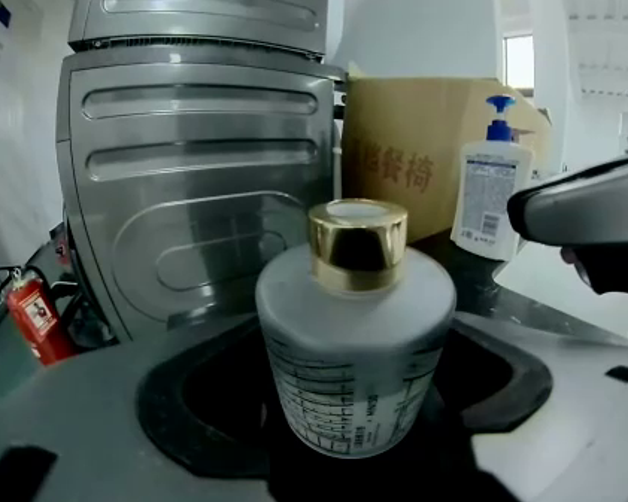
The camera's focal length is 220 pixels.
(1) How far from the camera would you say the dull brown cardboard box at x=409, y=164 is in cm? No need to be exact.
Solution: 49 cm
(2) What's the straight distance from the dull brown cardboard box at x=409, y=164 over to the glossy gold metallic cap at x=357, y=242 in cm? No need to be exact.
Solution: 53 cm
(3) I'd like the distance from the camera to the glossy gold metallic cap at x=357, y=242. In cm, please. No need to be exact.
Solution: 6 cm
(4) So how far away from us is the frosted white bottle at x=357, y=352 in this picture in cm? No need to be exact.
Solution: 5 cm
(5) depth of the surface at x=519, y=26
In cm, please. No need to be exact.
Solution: 99 cm
